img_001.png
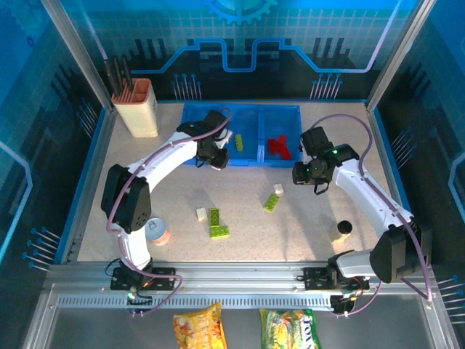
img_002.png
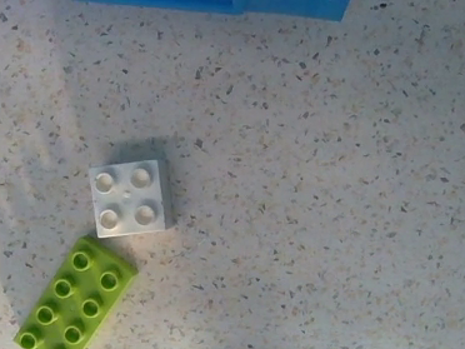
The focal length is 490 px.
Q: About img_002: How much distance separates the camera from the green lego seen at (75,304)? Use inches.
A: 9.2
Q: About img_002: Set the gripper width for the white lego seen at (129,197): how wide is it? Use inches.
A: 1.3
